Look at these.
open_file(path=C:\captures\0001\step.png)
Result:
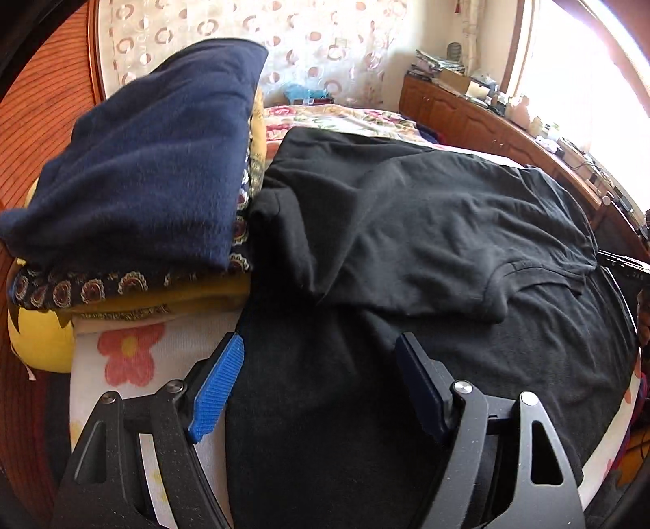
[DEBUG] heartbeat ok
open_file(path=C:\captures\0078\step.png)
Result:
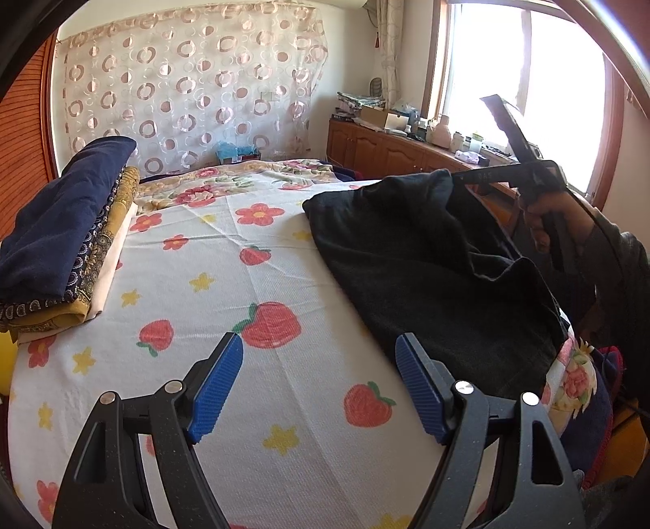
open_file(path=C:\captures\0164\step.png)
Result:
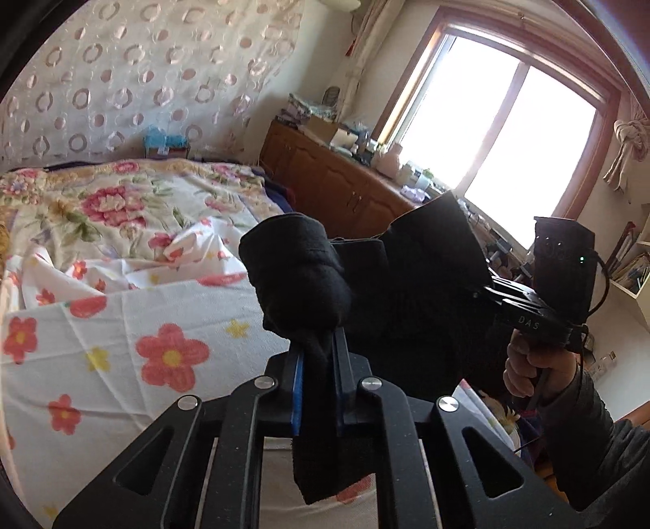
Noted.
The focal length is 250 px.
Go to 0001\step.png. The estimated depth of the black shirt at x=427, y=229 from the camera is 6.7 in.
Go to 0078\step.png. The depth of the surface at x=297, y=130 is 75.4 in.
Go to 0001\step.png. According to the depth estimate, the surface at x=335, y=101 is 64.6 in from the camera.
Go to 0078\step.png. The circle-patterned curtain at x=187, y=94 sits 52.0 in from the camera.
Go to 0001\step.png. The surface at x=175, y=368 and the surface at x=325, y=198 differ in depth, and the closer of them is the surface at x=175, y=368.
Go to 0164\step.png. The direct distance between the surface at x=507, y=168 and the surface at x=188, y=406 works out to 71.3 in.
